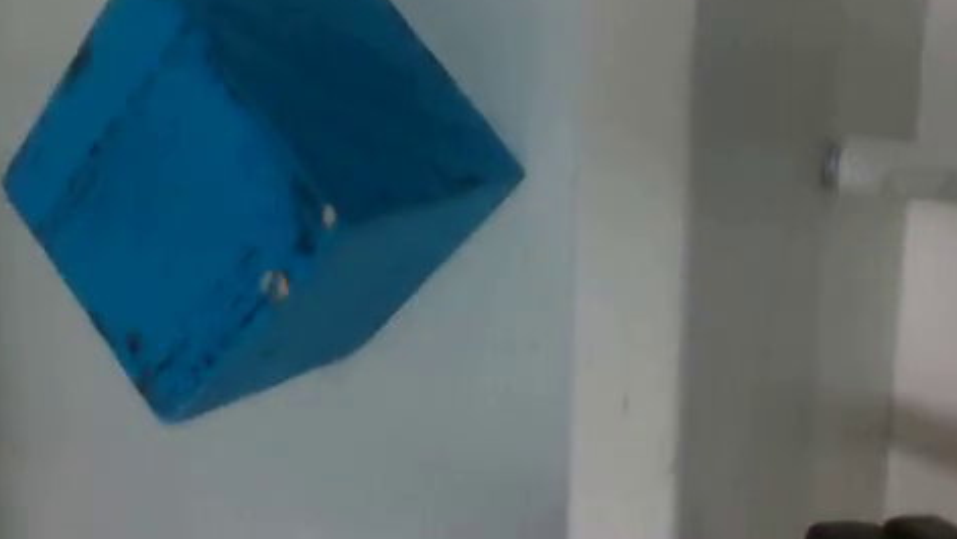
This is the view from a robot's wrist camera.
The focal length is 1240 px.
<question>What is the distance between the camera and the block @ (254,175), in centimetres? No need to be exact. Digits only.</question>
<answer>17</answer>
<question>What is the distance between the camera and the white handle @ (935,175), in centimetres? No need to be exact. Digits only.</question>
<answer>16</answer>
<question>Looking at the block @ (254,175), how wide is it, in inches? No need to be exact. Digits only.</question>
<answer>3</answer>
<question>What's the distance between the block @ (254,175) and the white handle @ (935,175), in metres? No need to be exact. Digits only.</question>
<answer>0.09</answer>
